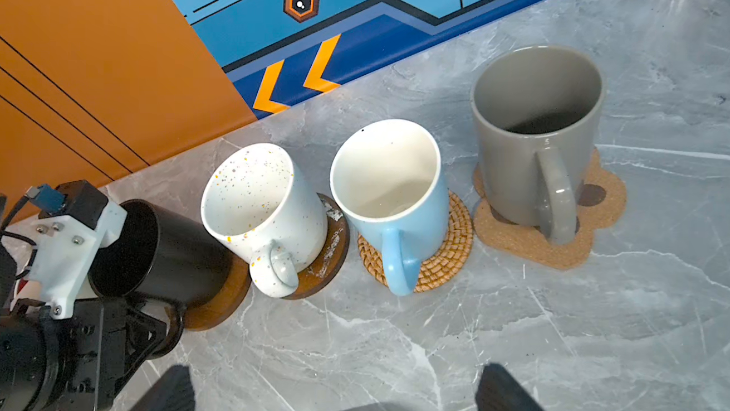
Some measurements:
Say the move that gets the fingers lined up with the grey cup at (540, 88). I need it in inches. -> Right: 6 inches, up: 0 inches.
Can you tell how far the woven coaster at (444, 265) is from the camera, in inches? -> 13 inches.
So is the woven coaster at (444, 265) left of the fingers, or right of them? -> Right.
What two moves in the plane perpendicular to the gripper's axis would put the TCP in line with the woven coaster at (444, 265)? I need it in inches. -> Right: 4 inches, down: 5 inches.
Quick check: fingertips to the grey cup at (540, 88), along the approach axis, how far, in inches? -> 8 inches.
